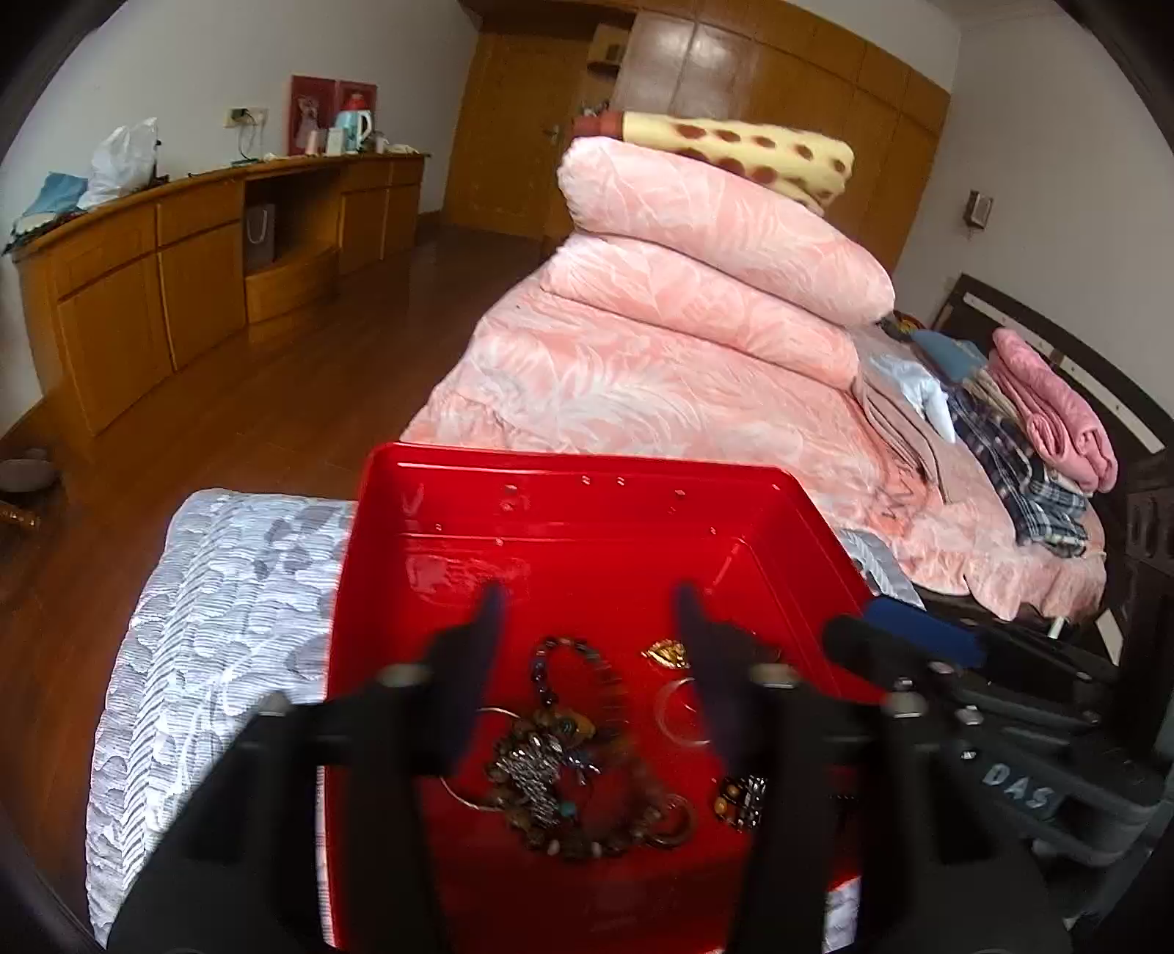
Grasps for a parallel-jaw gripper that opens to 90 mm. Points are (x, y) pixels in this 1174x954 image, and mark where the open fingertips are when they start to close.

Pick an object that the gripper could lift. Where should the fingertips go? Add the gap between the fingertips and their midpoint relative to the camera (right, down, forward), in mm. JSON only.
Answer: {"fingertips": [[488, 830], [586, 705]], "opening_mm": 76, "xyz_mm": [-22, 121, 165]}

